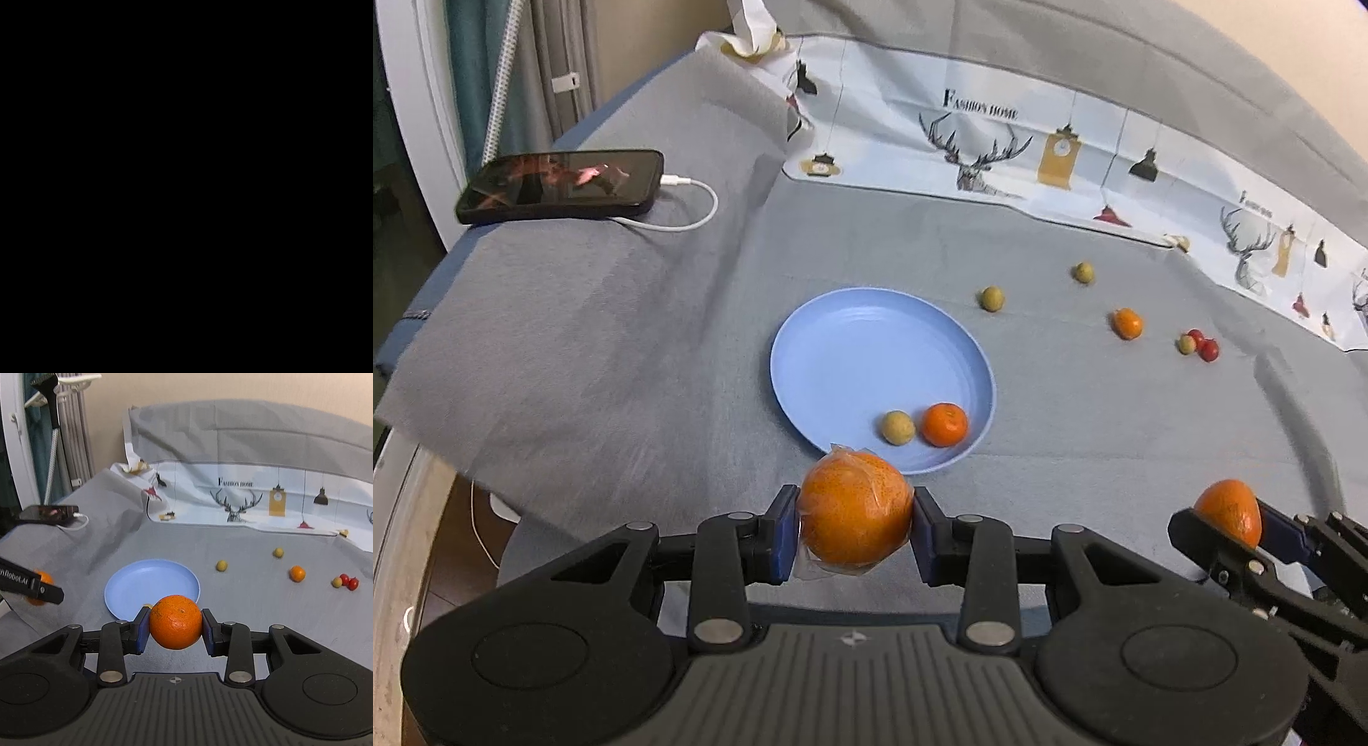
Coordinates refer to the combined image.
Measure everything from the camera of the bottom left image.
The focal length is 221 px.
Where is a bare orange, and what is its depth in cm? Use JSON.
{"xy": [176, 622], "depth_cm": 11.2}
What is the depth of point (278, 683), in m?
0.051
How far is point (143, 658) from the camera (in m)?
0.343
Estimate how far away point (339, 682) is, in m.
0.044
